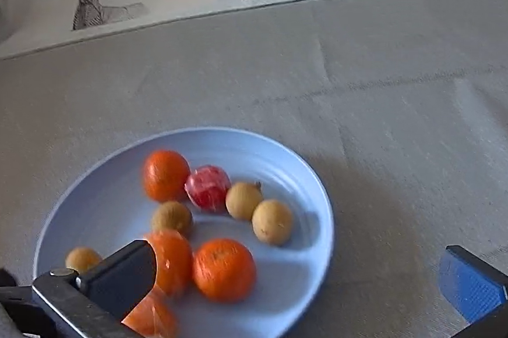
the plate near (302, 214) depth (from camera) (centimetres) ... 28
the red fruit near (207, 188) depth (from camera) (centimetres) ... 29
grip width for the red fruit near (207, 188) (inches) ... 1
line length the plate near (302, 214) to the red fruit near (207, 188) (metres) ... 0.07
